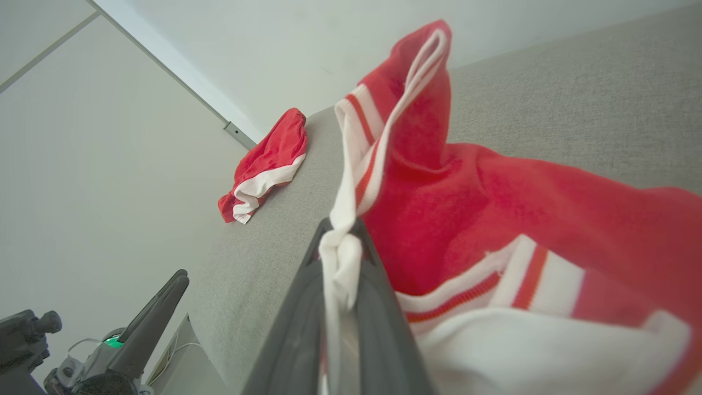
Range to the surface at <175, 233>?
roughly 90.9 centimetres
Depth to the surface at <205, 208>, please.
roughly 98.5 centimetres
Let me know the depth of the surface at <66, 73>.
roughly 72.1 centimetres
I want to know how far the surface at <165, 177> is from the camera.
roughly 90.0 centimetres
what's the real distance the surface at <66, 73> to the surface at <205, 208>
roughly 54.8 centimetres
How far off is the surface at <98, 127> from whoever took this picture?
roughly 77.4 centimetres
